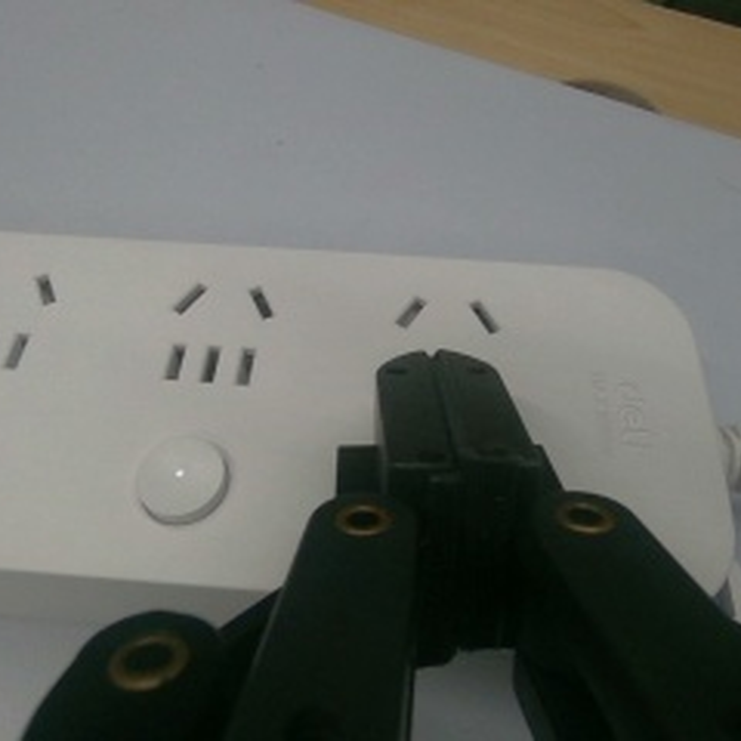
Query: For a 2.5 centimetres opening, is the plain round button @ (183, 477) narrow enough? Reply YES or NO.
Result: YES
